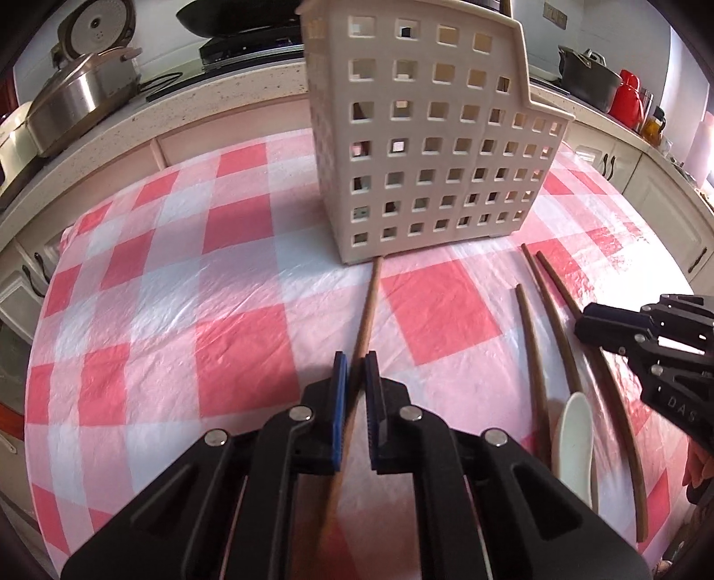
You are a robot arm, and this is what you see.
Figure out the depth difference between the kitchen counter located at <187, 103> and the closer wooden chopstick located at <367, 304>
A. 80 mm
B. 122 mm
C. 34 mm
D. 52 mm
=> D
Figure out the depth difference between the point at <175, 178> and the closer white perforated utensil basket located at <428, 147>
A. 138 mm
B. 69 mm
=> A
Figure out the depth difference between the point at <259, 212> and the closer point at <460, 79>
A. 120 mm
B. 223 mm
=> A
Figure out the depth difference between the point at <165, 191> and the closer point at <144, 370>
A. 111 mm
B. 69 mm
=> A
Can you tell how far the point at <516, 120> is from the camera?
A. 107 mm
B. 24 mm
C. 39 mm
D. 65 mm
=> A
How much distance lies between the white perforated utensil basket located at <428, 147> and the point at <460, 79>, point to point?
A. 77 mm
B. 153 mm
C. 39 mm
D. 305 mm
=> C
Please give distance of the wooden chopstick located at <367, 304> from the kitchen counter located at <187, 103>.
A. 291 mm
B. 616 mm
C. 138 mm
D. 65 mm
=> A
Could you estimate how far the point at <246, 405> is from the camera?
A. 180 mm
B. 120 mm
C. 271 mm
=> B
